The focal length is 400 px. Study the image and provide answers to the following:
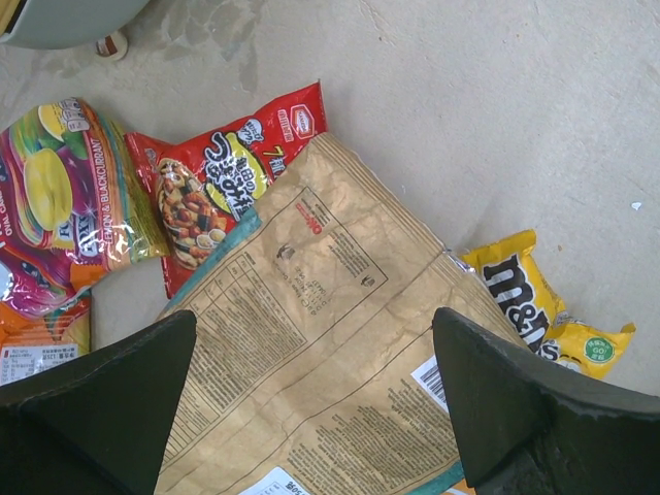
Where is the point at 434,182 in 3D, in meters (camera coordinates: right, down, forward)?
(0.068, -0.047, 0.273)

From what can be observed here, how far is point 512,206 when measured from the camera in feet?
0.886

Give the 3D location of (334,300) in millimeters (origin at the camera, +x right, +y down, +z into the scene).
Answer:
(0, 28, 231)

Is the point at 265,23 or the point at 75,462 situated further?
the point at 265,23

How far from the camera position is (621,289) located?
0.267m

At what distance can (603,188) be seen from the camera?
264 mm

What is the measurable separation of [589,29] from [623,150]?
0.082 meters

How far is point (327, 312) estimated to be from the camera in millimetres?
231

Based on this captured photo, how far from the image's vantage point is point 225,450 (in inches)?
9.95

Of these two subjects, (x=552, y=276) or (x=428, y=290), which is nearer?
(x=428, y=290)

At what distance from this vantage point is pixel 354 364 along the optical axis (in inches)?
9.01

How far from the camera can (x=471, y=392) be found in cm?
11.0

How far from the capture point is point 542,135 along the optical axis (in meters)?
0.265

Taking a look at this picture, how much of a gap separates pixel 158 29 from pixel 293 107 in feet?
0.428

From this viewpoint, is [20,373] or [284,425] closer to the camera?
[284,425]

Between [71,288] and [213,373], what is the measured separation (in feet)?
0.381

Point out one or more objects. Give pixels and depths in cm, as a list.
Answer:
- small red packet [207, 191]: 24.7 cm
- pink-and-green packet [57, 196]: 25.3 cm

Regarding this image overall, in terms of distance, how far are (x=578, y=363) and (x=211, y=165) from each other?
25.0cm
